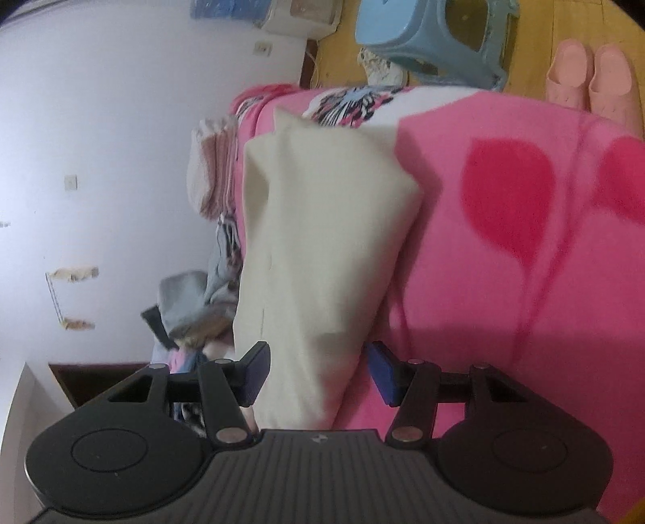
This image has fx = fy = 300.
Input: Depth reading at the surface at (336, 24)? (Unit: inches) Reply in plain English.
Output: Roughly 45.6 in from the viewpoint.
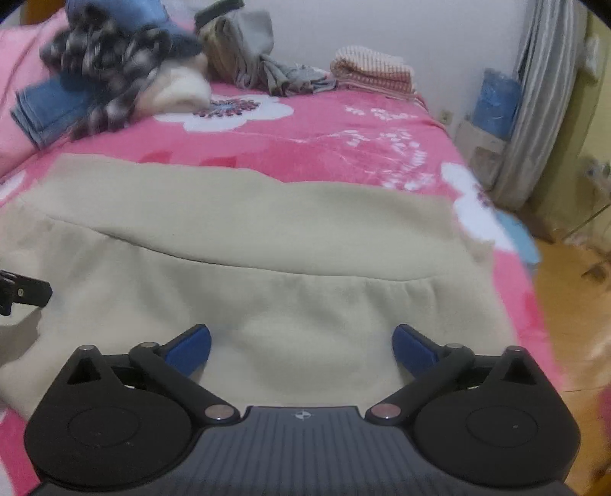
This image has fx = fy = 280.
Input: Depth reading at the surface at (470, 263)? (Unit: inches) Reply in plain English.
Output: Roughly 6.7 in from the viewpoint.
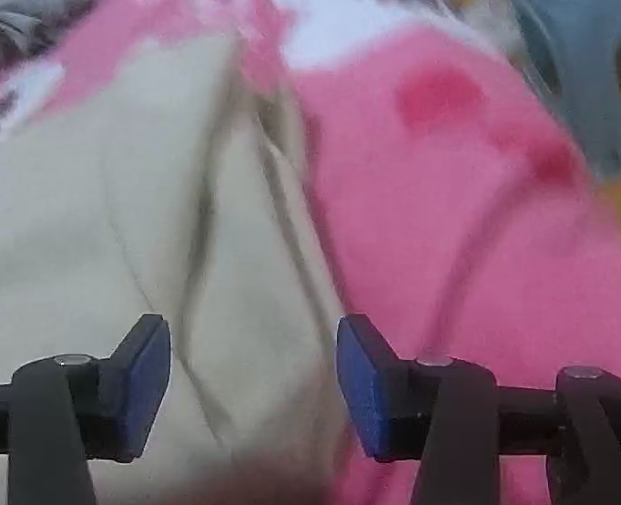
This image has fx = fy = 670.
Input: Depth reading at the surface at (439, 242)? (Unit: inches) Reply in plain English.
Output: Roughly 9.5 in from the viewpoint.
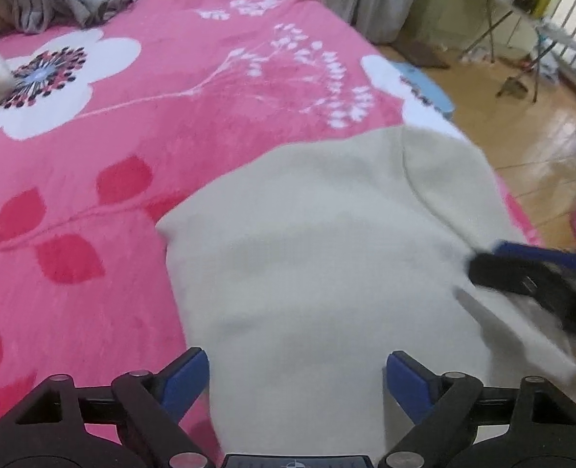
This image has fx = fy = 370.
Input: Depth reading at the surface at (33, 252)? (Unit: inches) Reply in plain English.
Output: Roughly 8.6 in from the viewpoint.
